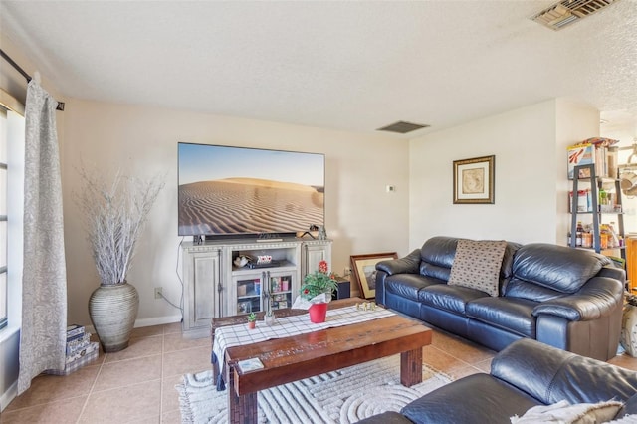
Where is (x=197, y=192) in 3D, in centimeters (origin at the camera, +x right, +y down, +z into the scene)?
(-133, -21, 350)

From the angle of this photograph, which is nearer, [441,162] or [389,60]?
[389,60]

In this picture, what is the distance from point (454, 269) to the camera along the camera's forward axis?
11.4 feet

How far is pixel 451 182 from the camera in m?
4.42

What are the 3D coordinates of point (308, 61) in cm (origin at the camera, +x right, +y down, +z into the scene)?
(-8, -115, 242)

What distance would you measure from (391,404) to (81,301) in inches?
125

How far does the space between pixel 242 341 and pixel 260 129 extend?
2768 mm

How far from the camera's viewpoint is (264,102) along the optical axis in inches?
131

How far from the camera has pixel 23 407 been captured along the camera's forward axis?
6.69 ft

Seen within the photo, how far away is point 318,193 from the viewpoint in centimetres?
417

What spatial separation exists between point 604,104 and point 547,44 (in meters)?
1.89

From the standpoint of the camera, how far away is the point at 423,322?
3430mm

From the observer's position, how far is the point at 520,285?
3072 millimetres

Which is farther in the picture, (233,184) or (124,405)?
(233,184)

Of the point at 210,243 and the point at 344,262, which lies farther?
the point at 344,262

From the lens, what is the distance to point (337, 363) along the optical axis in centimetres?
189

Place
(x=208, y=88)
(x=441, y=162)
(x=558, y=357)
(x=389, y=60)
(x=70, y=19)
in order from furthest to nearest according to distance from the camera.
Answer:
1. (x=441, y=162)
2. (x=208, y=88)
3. (x=389, y=60)
4. (x=70, y=19)
5. (x=558, y=357)

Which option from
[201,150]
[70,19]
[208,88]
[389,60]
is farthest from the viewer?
[201,150]

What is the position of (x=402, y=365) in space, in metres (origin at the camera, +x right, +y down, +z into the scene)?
(0.61, 1.11, 2.29)

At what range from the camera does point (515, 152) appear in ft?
11.8

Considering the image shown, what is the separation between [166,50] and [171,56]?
9cm

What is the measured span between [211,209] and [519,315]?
309 centimetres

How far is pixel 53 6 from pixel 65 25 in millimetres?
194
